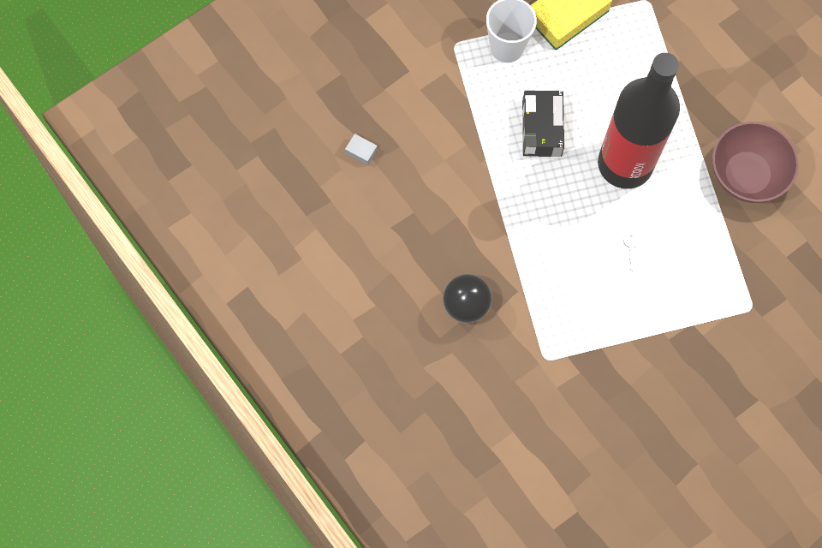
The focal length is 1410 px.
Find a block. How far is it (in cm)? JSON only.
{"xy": [360, 149], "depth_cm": 189.4}
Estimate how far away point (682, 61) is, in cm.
195.5
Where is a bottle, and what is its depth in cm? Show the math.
Location: (640, 126)
Endpoints: (615, 107), (670, 132)
Apparent size = sqrt((670 - 615)^2 + (132 - 107)^2) = 60 px
Real size ≈ 7.3 cm
Depth = focal length * real size / apparent size = 1410 * 7.3 / 60 = 171.6 cm
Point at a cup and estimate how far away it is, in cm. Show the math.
Location: (509, 28)
Endpoints: (488, 31), (533, 31)
Apparent size = 533 - 488 = 45 px
Real size ≈ 6.2 cm
Depth = focal length * real size / apparent size = 1410 * 6.2 / 45 = 194.3 cm
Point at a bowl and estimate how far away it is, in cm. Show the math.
Location: (754, 162)
Endpoints: (712, 162), (797, 162)
Apparent size = 797 - 712 = 85 px
Real size ≈ 11.0 cm
Depth = focal length * real size / apparent size = 1410 * 11.0 / 85 = 182.5 cm
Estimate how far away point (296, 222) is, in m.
1.881
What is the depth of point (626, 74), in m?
1.947
